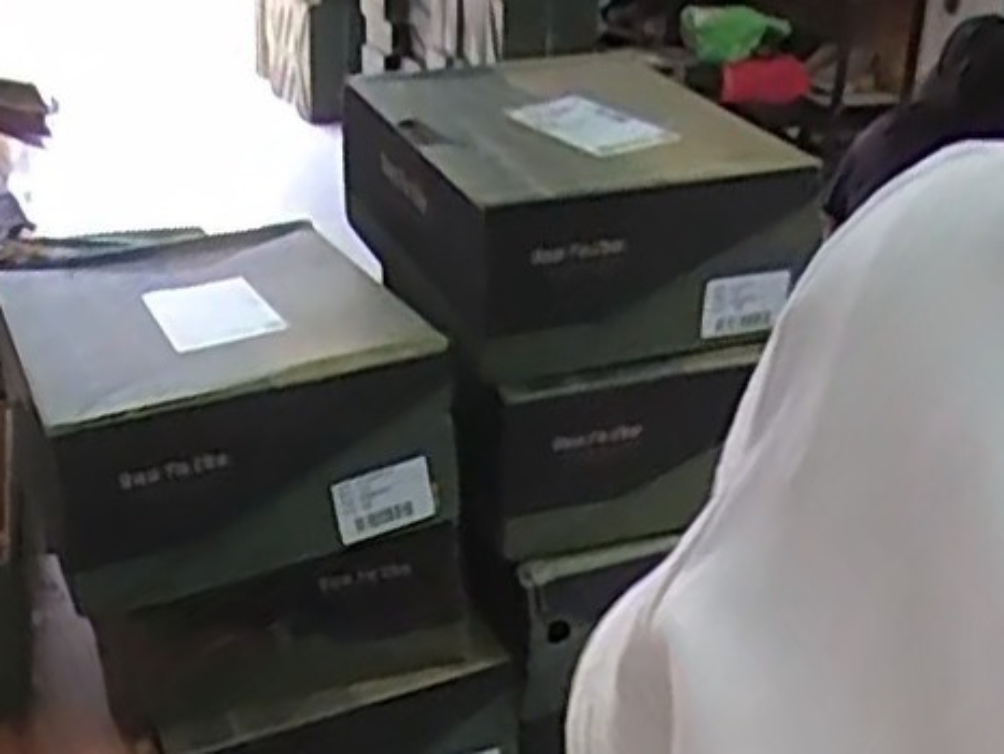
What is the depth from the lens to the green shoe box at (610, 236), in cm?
101.8
